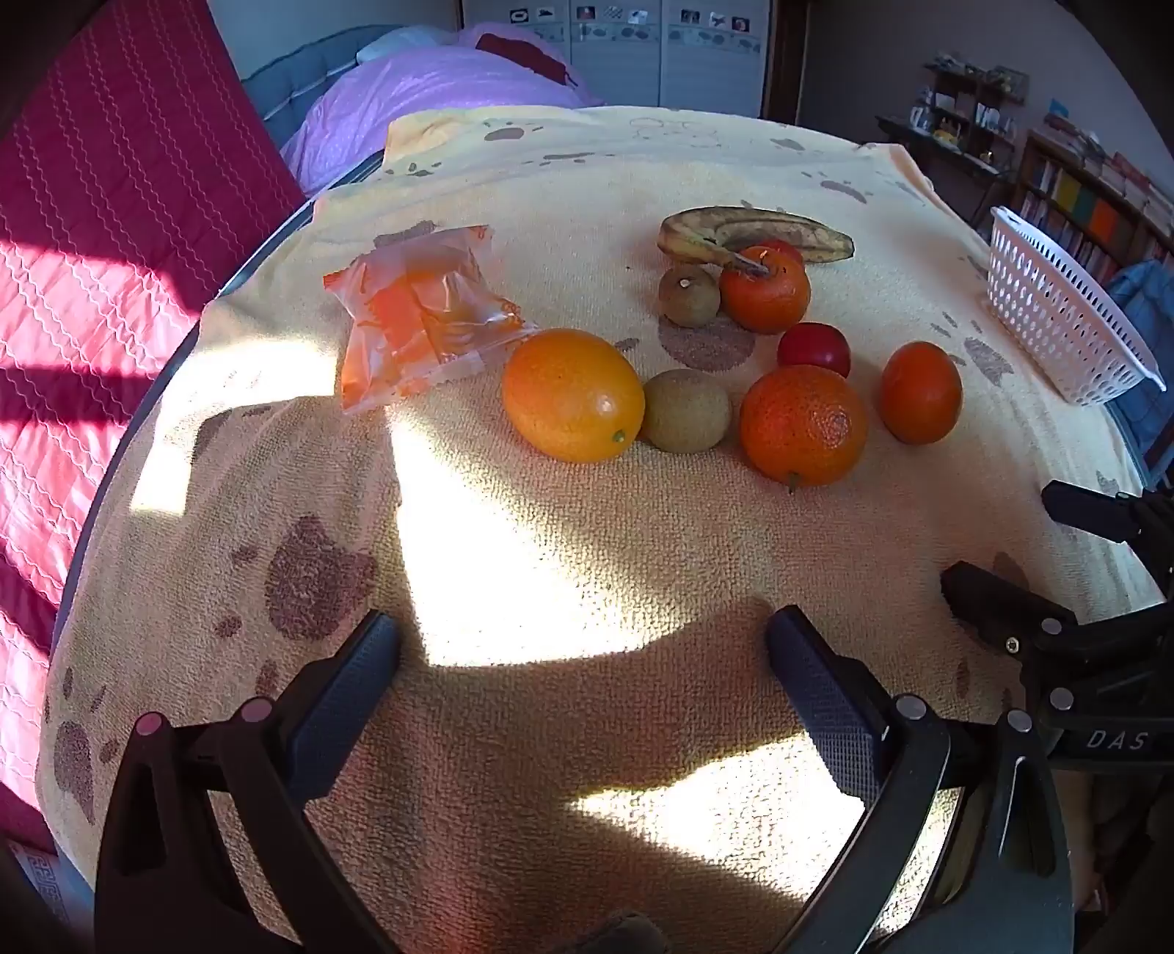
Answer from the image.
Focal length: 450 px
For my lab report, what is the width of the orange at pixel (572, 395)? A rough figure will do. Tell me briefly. The orange at pixel (572, 395): about 0.04 m.
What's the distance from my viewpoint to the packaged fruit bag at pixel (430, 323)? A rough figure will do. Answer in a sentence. The camera is 0.13 m from the packaged fruit bag at pixel (430, 323).
